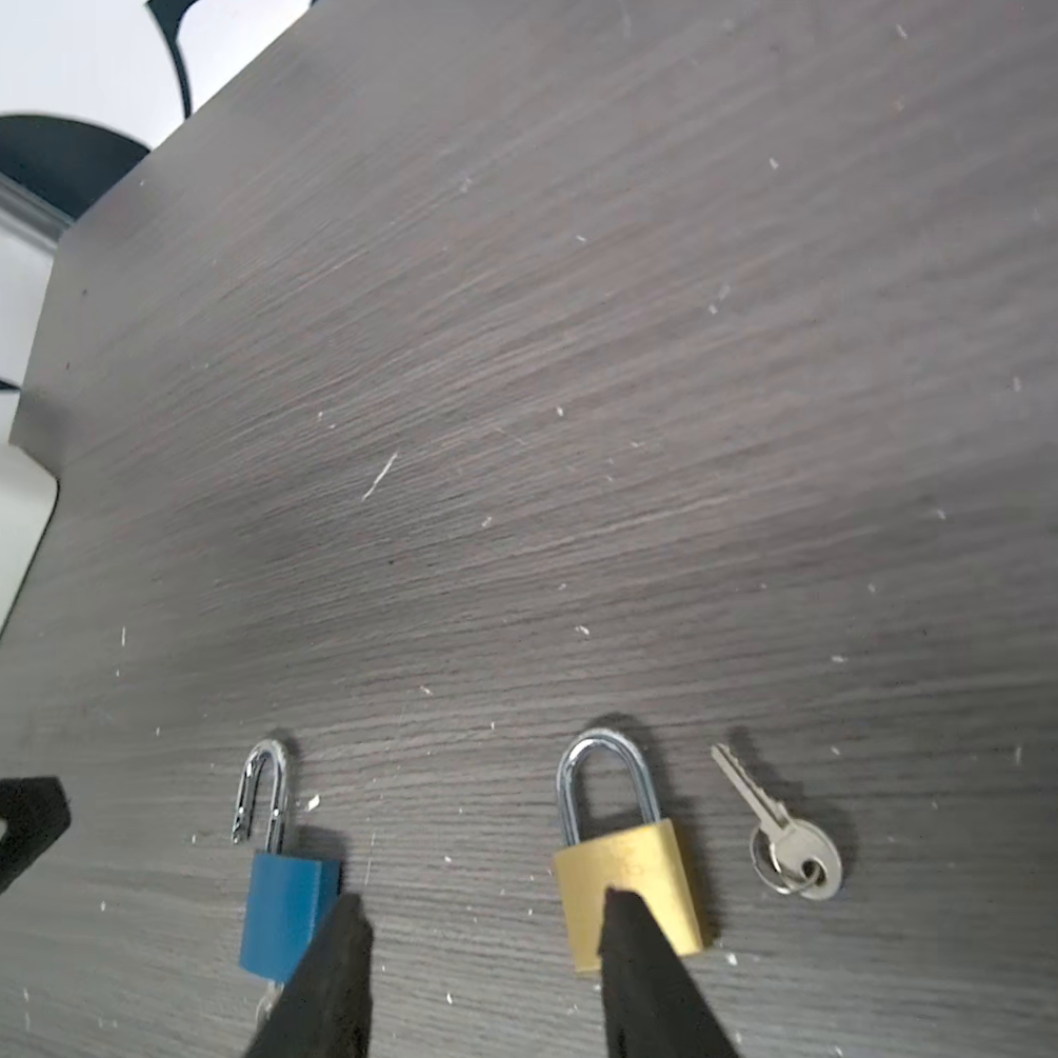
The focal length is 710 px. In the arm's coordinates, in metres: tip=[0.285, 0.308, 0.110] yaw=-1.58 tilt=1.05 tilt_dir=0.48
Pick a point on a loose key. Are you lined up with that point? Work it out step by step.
Loose key: at (782, 845)
Spot straight below the gripper: (747, 892)
Gap right in the picture ≈ 0.010 m
Gap up in the picture ≈ 0.009 m
Picture right, in the arm's axes = (cos(yaw), sin(yaw)) = (cos(-1.58), sin(-1.58)) = (-0.009, -1.000)
Picture up, in the arm's axes = (-sin(yaw), cos(yaw)) = (1.000, -0.009)
Move = gap right · picture right + gap up · picture up = 0.010 · (-0.009, -1.000) + 0.009 · (1.000, -0.009) = (0.009, -0.010) m
Target = tip + move = (0.285, 0.308) + (0.009, -0.010) = (0.294, 0.298) m
Length of the move = √(0.009² + (-0.010)²) = 0.013 m
Lined up (within 0.02 m)? 0.013 < 0.02, so yes
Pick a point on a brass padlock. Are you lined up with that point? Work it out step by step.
Brass padlock: at (640, 859)
Spot straight below the gripper: (747, 892)
Gap right in the picture ≈ -0.021 m
Gap up in the picture ≈ 0.007 m
Picture right, in the arm's axes = (cos(yaw), sin(yaw)) = (cos(-1.58), sin(-1.58)) = (-0.009, -1.000)
Picture up, in the arm's axes = (-sin(yaw), cos(yaw)) = (1.000, -0.009)
Move = gap right · picture right + gap up · picture up = -0.021 · (-0.009, -1.000) + 0.007 · (1.000, -0.009) = (0.007, 0.021) m
Target = tip + move = (0.285, 0.308) + (0.007, 0.021) = (0.292, 0.329) m
Length of the move = √(0.007² + 0.021²) = 0.022 m
Lined up (within 0.02 m)? 0.022 ≥ 0.02, so no
